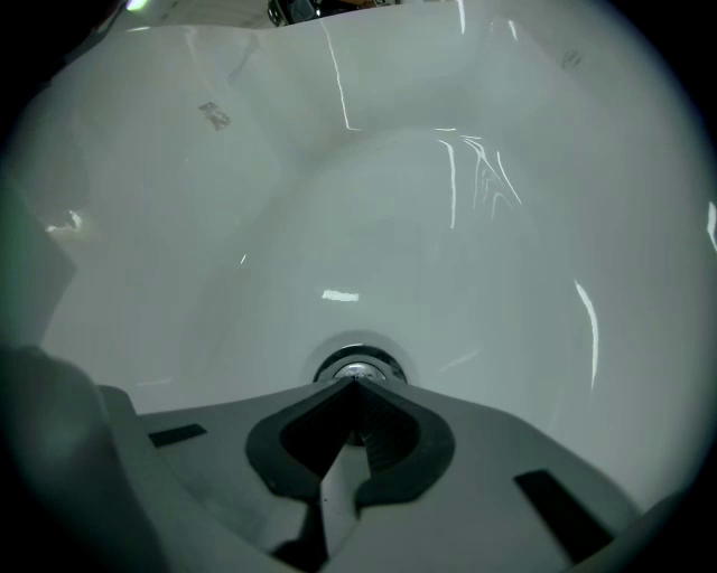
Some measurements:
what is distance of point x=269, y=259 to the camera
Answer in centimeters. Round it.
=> 28 cm or so.
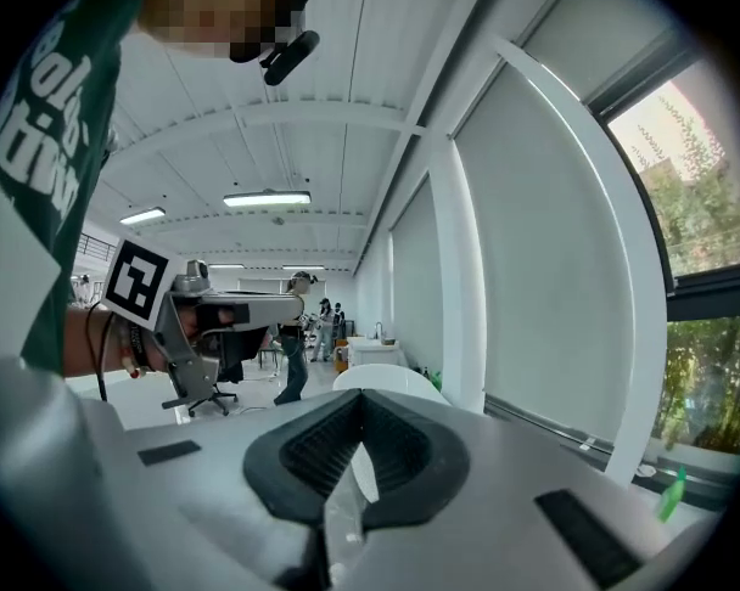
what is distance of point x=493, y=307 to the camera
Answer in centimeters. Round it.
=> 92 cm or so.
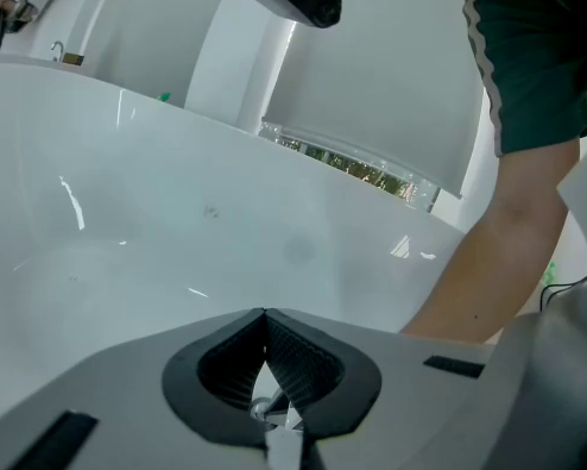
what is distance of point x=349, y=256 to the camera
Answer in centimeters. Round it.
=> 38 cm or so.
